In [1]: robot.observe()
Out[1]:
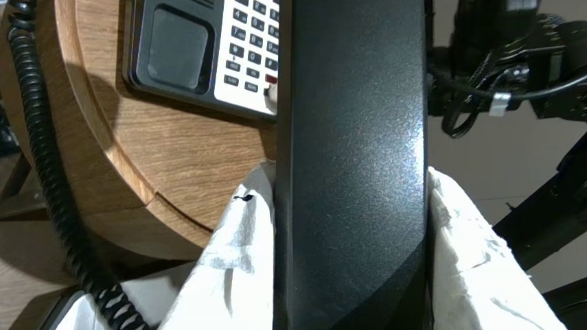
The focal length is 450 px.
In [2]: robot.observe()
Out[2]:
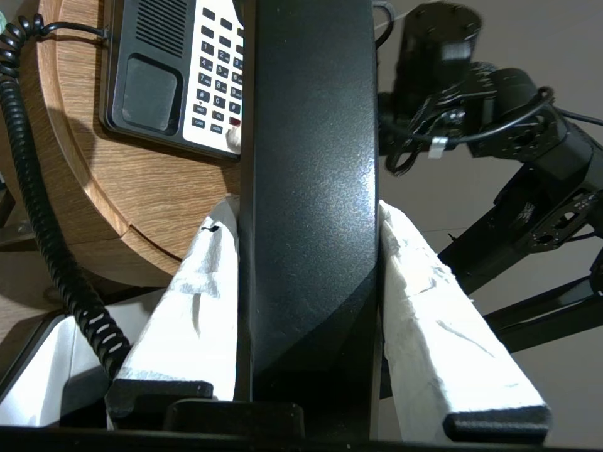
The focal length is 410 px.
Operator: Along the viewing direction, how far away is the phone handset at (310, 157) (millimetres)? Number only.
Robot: 95
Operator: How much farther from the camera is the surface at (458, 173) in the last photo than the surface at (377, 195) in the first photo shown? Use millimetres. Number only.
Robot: 856
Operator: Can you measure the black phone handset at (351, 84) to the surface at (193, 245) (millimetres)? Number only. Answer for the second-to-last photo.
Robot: 312
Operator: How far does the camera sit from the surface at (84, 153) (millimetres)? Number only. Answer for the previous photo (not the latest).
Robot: 343
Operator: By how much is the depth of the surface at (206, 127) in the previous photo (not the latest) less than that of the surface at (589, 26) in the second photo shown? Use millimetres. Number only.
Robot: 397
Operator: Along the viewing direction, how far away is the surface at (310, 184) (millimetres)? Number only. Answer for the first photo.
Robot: 94
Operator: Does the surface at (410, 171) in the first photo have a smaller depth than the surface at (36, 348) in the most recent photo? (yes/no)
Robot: Yes
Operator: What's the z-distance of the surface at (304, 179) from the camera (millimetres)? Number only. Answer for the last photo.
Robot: 94
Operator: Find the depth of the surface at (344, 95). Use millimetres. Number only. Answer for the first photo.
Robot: 98
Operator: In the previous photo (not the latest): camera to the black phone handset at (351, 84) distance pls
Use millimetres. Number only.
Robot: 98
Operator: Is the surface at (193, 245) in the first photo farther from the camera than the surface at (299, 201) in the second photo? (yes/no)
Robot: Yes
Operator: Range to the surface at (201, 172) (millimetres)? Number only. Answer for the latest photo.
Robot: 419
